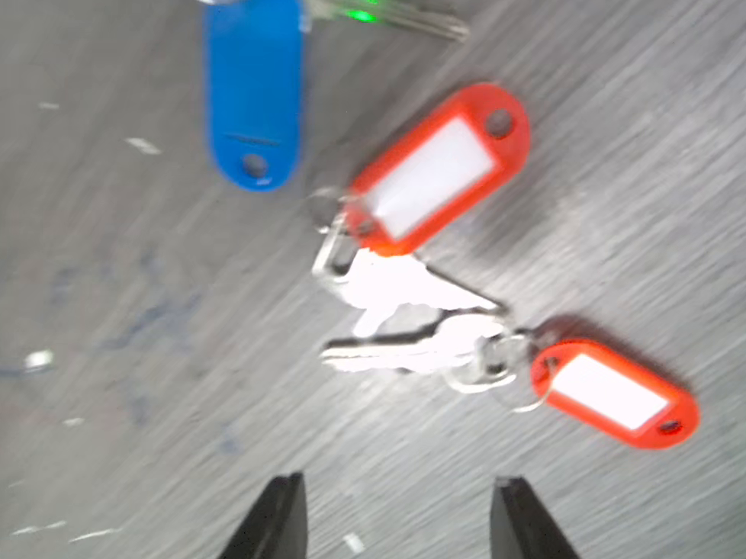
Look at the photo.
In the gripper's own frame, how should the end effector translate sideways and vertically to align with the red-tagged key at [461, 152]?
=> 0.4 inches right; 1.8 inches up
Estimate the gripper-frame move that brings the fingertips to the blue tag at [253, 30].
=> 1.4 inches left; 2.8 inches up; 2.1 inches forward
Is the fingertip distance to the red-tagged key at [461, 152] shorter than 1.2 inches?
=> no
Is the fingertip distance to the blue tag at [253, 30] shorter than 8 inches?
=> yes
